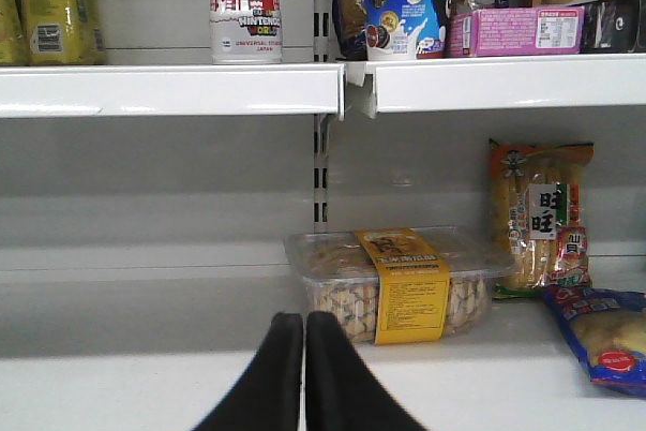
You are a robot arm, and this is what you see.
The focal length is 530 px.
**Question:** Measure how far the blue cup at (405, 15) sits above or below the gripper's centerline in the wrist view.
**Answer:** Up: 7 centimeters.

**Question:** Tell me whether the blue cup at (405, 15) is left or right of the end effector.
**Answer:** Right.

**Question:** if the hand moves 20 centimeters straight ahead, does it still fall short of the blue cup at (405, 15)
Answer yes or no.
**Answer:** Yes.

